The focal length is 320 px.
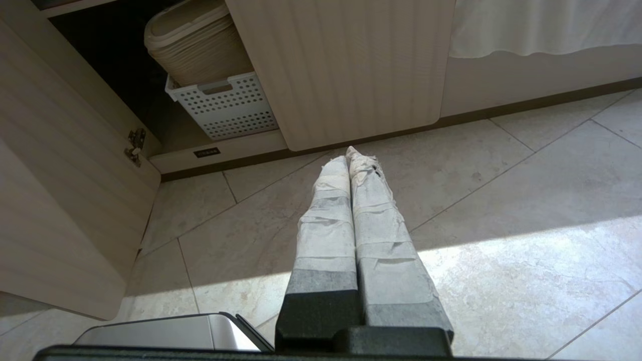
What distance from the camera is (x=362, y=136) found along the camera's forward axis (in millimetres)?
889

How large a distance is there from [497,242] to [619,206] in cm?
28.1

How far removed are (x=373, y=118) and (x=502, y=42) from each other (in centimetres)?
32.7

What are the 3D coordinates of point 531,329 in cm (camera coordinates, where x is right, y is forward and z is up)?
(39.3, 60.3, -28.5)

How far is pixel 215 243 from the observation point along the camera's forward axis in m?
0.852

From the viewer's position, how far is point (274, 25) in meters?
0.613

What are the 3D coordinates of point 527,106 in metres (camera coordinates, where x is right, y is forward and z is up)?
(0.560, 0.878, 0.204)

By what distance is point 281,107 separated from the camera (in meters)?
0.782

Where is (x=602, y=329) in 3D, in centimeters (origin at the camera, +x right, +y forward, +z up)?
(50.9, 58.2, -27.4)

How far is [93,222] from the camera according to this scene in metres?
0.713

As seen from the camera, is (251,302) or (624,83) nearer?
(251,302)

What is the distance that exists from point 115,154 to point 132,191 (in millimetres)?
103

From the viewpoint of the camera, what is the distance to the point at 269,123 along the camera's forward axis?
3.034 feet

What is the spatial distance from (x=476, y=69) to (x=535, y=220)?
1.221 feet

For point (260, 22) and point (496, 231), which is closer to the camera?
point (260, 22)

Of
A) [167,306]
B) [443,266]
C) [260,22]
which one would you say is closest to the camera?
[260,22]

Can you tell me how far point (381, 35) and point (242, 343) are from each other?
606mm

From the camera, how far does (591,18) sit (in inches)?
26.10

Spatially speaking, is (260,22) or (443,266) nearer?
(260,22)

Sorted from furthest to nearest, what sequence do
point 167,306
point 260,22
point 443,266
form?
point 167,306 → point 443,266 → point 260,22

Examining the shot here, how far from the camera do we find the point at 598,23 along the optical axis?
677 millimetres

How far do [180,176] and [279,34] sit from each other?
582 mm

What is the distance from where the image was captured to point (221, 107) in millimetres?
854
